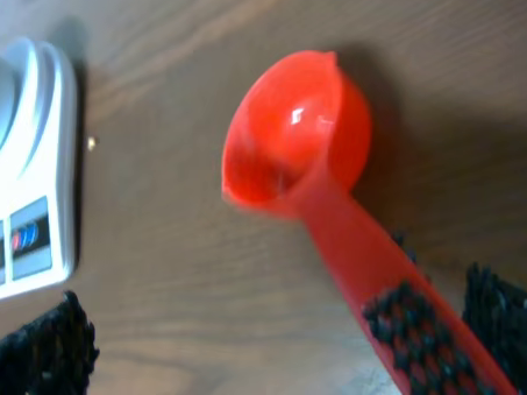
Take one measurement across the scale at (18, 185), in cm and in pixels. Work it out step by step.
Actual size ≈ 20.7 cm
Edge pixels: (17, 293), (20, 40)
Apparent size = sqrt((20 - 17)^2 + (293 - 40)^2) = 253 px
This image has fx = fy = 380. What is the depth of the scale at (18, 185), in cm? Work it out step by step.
Distance = focal length * actual size / apparent size = 380 * 20.7 / 253 = 31.1 cm
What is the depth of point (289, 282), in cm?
16.7
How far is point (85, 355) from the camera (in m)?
0.095
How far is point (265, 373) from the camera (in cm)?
16.5
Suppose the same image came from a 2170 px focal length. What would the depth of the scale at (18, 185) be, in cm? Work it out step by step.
Distance = focal length * actual size / apparent size = 2170 * 20.7 / 253 = 177.5 cm
